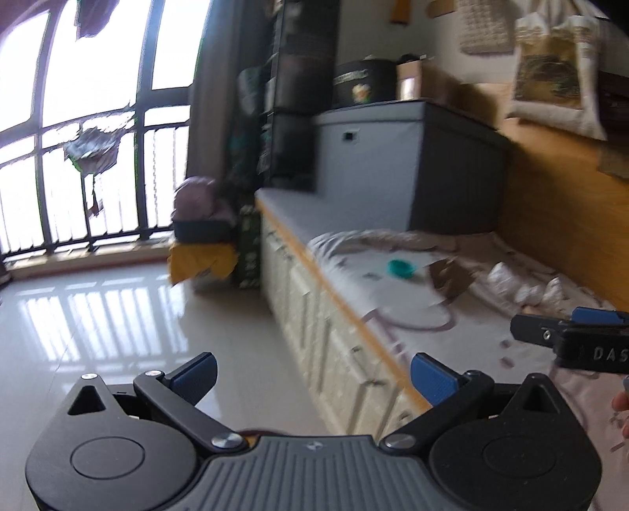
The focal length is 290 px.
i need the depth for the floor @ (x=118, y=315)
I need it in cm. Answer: ~122.8 centimeters.
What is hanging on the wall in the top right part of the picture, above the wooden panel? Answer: Fabric bags
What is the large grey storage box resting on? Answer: The large grey storage box is on top of the long low cabinet.
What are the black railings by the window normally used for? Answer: Keeping people from falling out
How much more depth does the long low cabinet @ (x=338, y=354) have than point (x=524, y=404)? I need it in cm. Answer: ~55.4 centimeters.
